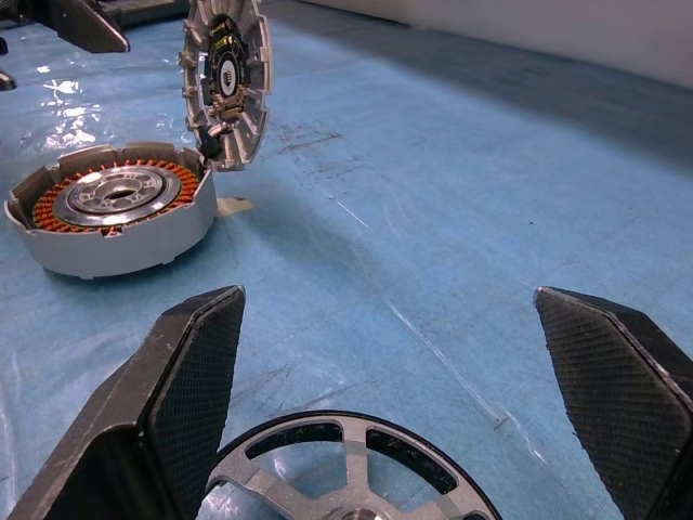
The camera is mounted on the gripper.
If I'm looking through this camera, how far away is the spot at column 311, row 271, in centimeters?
around 21.2cm

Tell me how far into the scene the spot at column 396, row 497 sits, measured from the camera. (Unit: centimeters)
around 13.3cm

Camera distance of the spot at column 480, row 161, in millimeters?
around 315mm

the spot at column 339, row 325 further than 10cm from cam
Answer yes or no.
yes

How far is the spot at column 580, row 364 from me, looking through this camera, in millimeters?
around 85mm

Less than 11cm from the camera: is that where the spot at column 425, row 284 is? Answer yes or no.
no

